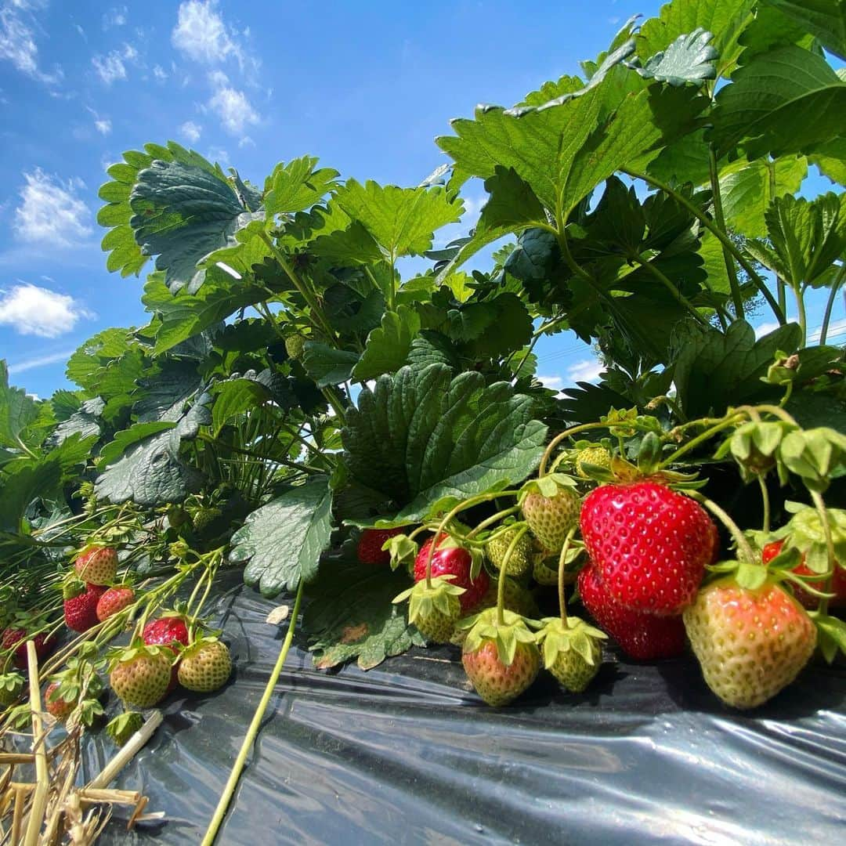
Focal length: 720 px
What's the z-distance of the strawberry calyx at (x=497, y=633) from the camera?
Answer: Its depth is about 8.3 in.
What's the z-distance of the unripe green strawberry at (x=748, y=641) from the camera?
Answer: Its depth is about 6.8 in.
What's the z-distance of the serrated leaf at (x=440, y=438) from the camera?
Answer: Its depth is about 11.1 in.
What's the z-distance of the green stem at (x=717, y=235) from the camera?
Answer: Its depth is about 11.9 in.
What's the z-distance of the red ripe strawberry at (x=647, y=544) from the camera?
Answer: Its depth is about 7.4 in.
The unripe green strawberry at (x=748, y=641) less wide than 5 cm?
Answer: yes
